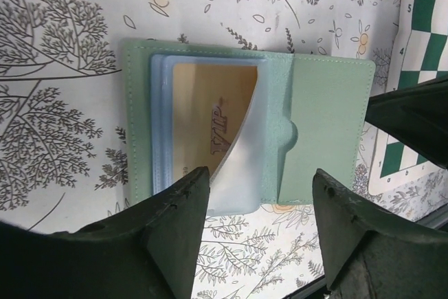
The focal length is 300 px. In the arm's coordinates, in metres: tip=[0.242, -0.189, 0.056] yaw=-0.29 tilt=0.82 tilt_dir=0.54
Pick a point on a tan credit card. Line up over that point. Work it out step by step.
Tan credit card: at (211, 86)
Going straight down, the gripper lands at: (235, 160)
Offset right in the picture ≈ -0.007 m
Offset up in the picture ≈ 0.041 m
Picture right, in the arm's axes = (cos(yaw), sin(yaw)) = (cos(-0.29), sin(-0.29)) = (0.958, -0.286)
Picture up, in the arm's axes = (-sin(yaw), cos(yaw)) = (0.286, 0.958)
Move = offset right × picture right + offset up × picture up = -0.007 × (0.958, -0.286) + 0.041 × (0.286, 0.958) = (0.005, 0.041) m
Target = tip + move = (0.242, -0.189) + (0.005, 0.041) = (0.247, -0.148) m
Length of the move = √(0.005² + 0.041²) = 0.041 m
Lined up already (within 0.02 m)? 0.041 ≥ 0.02, so no
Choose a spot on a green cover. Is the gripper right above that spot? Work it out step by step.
Green cover: at (319, 84)
Going straight down, the gripper lands at: (235, 160)
Offset right in the picture ≈ 0.063 m
Offset up in the picture ≈ 0.039 m
Picture right, in the arm's axes = (cos(yaw), sin(yaw)) = (cos(-0.29), sin(-0.29)) = (0.958, -0.286)
Picture up, in the arm's axes = (-sin(yaw), cos(yaw)) = (0.286, 0.958)
Move = offset right × picture right + offset up × picture up = 0.063 × (0.958, -0.286) + 0.039 × (0.286, 0.958) = (0.072, 0.019) m
Target = tip + move = (0.242, -0.189) + (0.072, 0.019) = (0.314, -0.170) m
Length of the move = √(0.072² + 0.019²) = 0.074 m
Lined up (within 0.02 m)? 0.074 ≥ 0.02, so no
